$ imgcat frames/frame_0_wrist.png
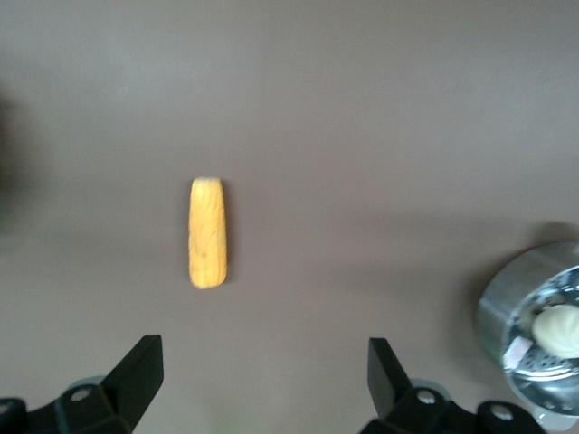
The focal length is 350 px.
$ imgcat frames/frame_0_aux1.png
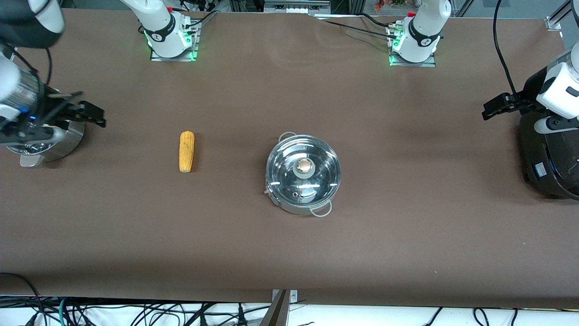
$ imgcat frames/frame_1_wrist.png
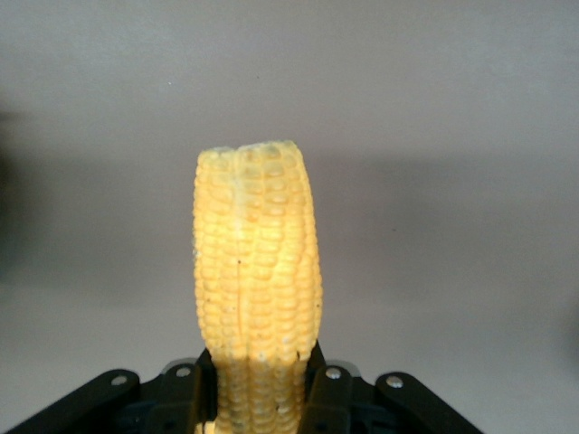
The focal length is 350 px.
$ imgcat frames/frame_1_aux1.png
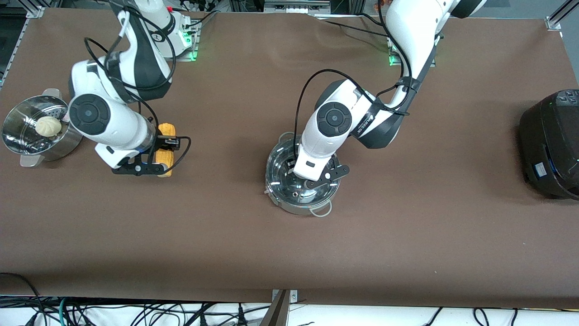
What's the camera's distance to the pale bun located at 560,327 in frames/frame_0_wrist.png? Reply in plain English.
The pale bun located at 560,327 in frames/frame_0_wrist.png sits 19.6 inches from the camera.

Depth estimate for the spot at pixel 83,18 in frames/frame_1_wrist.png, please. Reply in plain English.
The estimated depth of the spot at pixel 83,18 in frames/frame_1_wrist.png from the camera is 12.6 inches.

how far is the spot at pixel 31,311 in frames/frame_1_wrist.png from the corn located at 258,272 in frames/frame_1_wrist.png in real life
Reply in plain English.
The segment joining the corn located at 258,272 in frames/frame_1_wrist.png and the spot at pixel 31,311 in frames/frame_1_wrist.png has a length of 17.2 inches.

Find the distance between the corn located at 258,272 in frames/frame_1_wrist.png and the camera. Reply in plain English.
The estimated depth of the corn located at 258,272 in frames/frame_1_wrist.png from the camera is 4.3 inches.

